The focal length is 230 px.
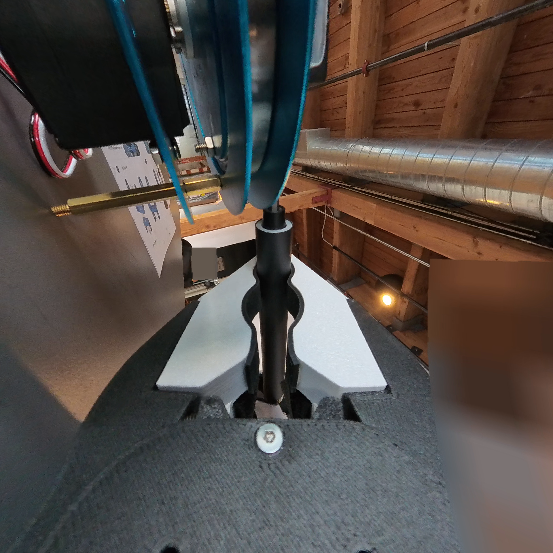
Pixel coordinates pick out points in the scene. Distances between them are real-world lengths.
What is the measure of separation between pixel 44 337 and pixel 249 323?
61 millimetres

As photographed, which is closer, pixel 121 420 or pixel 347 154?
pixel 121 420

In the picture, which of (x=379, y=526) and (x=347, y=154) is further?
(x=347, y=154)

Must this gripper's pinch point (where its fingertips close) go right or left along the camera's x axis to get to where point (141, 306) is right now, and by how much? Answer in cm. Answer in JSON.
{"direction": "left", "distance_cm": 8.7}

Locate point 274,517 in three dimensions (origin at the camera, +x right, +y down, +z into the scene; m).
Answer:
(0.000, 0.042, 0.040)

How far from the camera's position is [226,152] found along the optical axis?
0.077m

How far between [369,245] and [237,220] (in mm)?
1936

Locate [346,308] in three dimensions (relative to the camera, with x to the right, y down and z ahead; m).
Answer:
(0.027, 0.012, 0.090)

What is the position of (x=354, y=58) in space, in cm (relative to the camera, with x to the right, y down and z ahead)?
(79.5, -222.0, 236.7)

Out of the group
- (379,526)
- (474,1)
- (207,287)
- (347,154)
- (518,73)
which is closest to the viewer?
(379,526)

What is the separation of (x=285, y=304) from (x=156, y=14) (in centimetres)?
10.7

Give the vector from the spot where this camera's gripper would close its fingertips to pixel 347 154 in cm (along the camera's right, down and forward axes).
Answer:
(69.9, -118.0, 212.0)

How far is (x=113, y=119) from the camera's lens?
0.070m

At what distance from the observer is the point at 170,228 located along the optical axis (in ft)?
1.053

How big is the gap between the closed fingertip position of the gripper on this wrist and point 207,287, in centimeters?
312.3

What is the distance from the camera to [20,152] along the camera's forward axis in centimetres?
8.0

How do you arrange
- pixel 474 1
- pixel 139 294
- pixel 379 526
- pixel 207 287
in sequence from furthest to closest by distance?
pixel 207 287, pixel 474 1, pixel 139 294, pixel 379 526

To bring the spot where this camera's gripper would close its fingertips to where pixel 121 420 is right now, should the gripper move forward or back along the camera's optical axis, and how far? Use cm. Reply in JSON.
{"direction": "back", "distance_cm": 9.6}

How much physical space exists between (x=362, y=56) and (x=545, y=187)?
7.389 ft

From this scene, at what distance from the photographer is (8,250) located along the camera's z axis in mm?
62

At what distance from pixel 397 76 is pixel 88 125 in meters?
3.204

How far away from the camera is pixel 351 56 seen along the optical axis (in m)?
2.380

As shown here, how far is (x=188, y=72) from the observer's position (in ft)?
0.275

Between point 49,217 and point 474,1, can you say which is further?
point 474,1

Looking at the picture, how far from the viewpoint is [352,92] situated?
2.511 m

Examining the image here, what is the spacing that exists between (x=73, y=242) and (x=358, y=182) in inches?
124.31

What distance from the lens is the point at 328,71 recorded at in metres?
3.178
